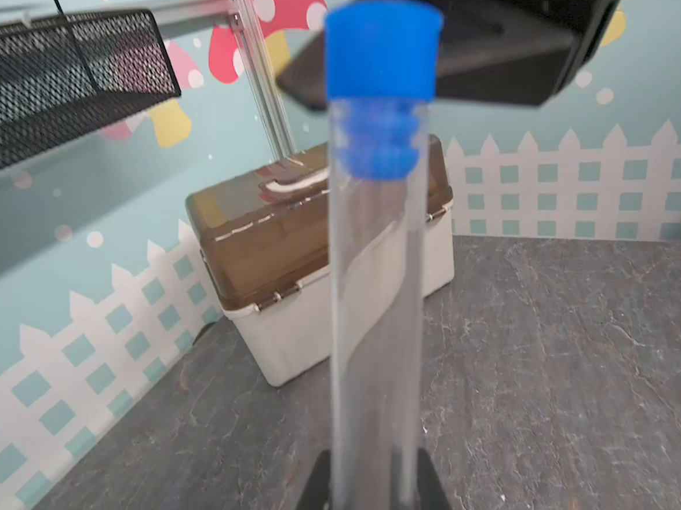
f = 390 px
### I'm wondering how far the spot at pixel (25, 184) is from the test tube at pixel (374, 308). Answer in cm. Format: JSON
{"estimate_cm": 58}

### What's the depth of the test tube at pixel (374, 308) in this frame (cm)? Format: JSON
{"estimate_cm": 7}

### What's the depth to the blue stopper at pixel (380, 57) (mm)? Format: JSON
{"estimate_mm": 57}

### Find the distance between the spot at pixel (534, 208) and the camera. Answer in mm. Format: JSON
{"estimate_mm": 656}

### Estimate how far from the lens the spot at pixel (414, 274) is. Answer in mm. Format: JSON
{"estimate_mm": 65}

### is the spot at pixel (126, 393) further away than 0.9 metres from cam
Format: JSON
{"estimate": false}

